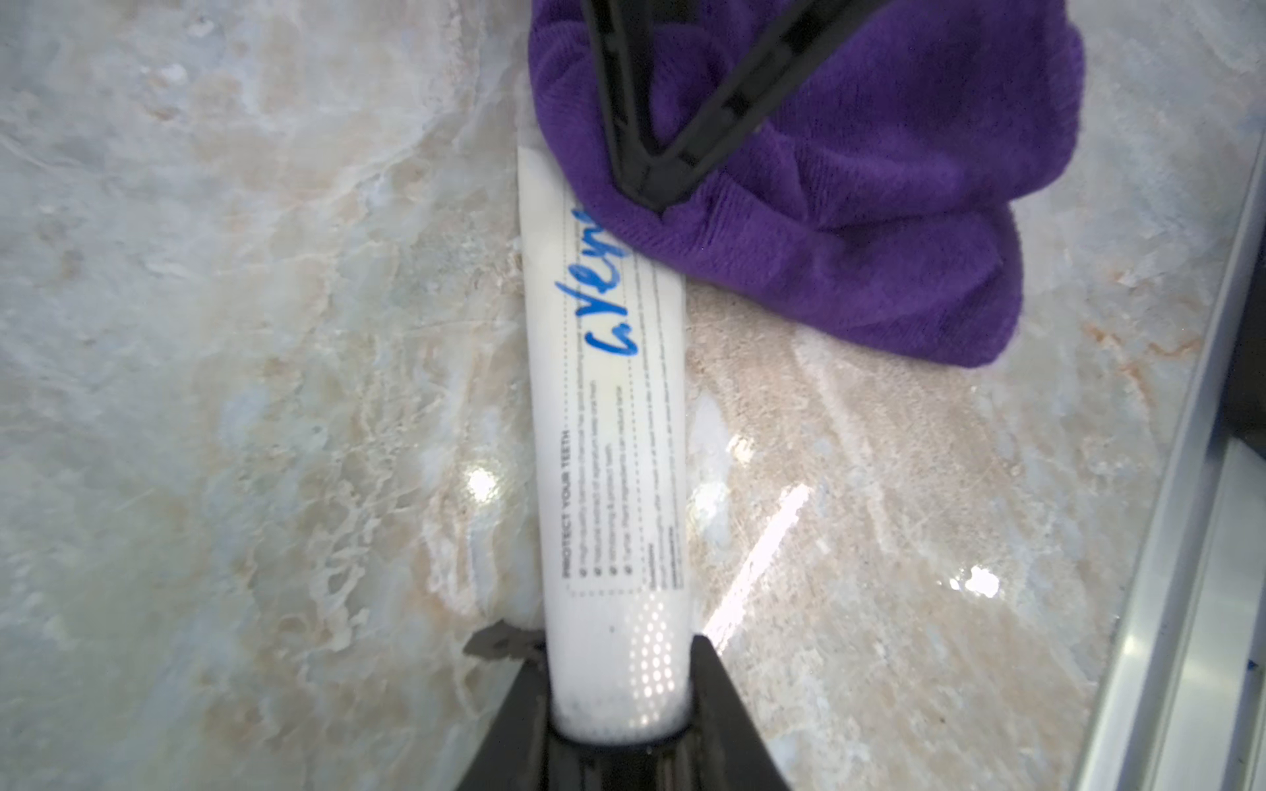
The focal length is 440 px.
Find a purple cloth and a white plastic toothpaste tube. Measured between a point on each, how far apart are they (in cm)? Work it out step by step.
Purple cloth: at (850, 221), depth ≈ 12.2 cm
White plastic toothpaste tube: at (604, 298), depth ≈ 11.0 cm
Offset across the image ≈ 7.1 cm
Depth offset = 12.2 - 11.0 = 1.2 cm
Distance = √(offset across the image² + depth offset²) = √(7.1² + 1.2²) = 7.2 cm
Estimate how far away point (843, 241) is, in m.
0.121
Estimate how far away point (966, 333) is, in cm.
12.4
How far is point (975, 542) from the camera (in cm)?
12.6
